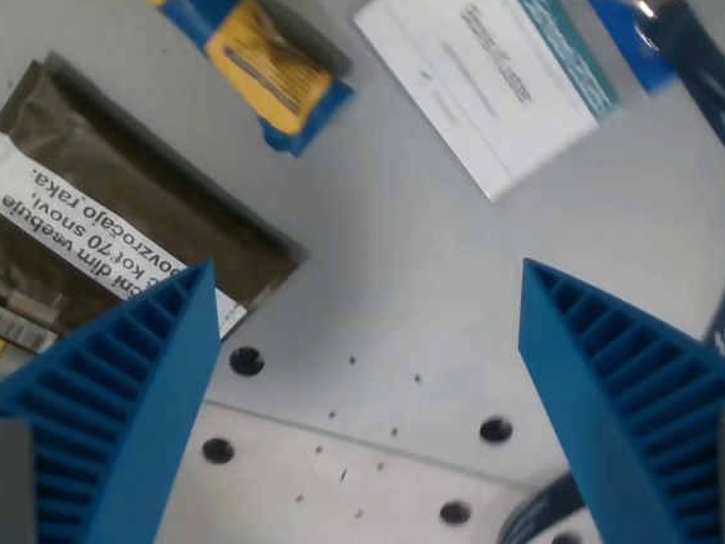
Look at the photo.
Which object, the spot at pixel column 190, row 492 or the spot at pixel column 626, row 157, has more distance to the camera?
Answer:
the spot at pixel column 190, row 492
Judge whether the spot at pixel column 475, row 349 lies more than 0.9 m away from the camera. (Y/N)
Answer:
N
Report the depth value at the spot at pixel column 221, row 74.
Answer:
approx. 0.337 m
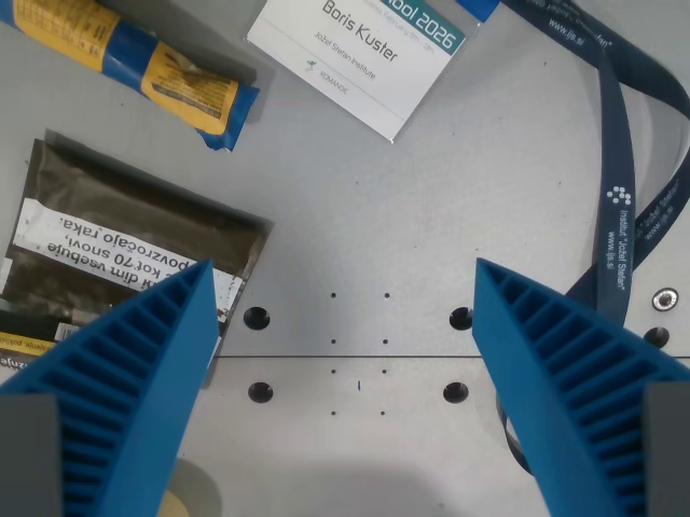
Judge whether the spot at pixel column 99, row 295 lies more than 1 m away from the camera. (Y/N)
Answer:
N
Report the depth value at the spot at pixel column 179, row 124.
Answer:
approx. 0.388 m
